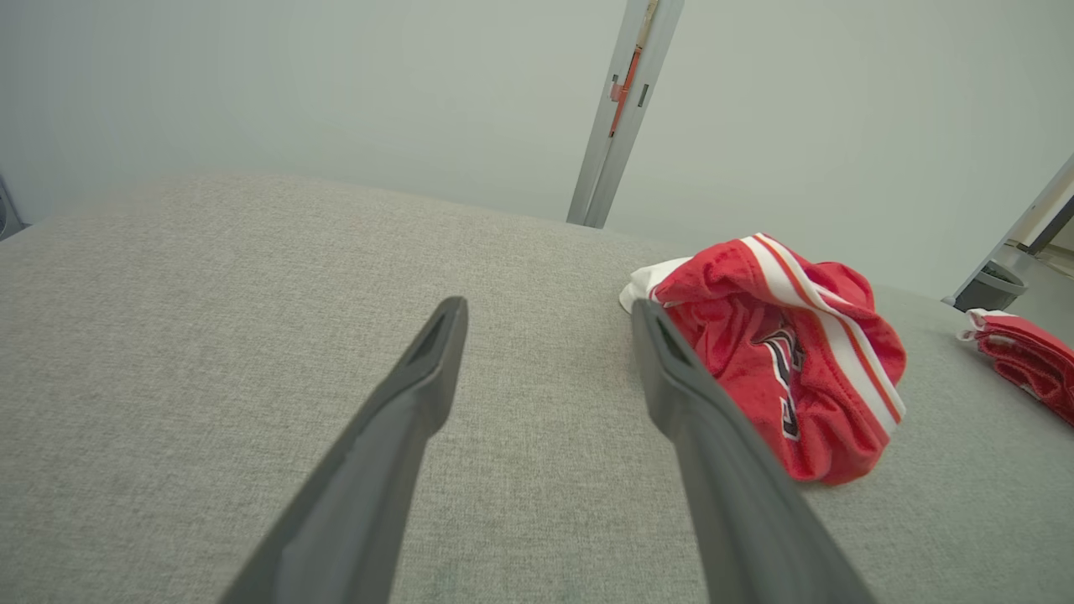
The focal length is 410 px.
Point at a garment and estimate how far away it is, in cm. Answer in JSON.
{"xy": [795, 345], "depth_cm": 21.9}
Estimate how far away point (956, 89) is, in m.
0.68
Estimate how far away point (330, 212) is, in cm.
35.9
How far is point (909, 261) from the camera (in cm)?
89.1
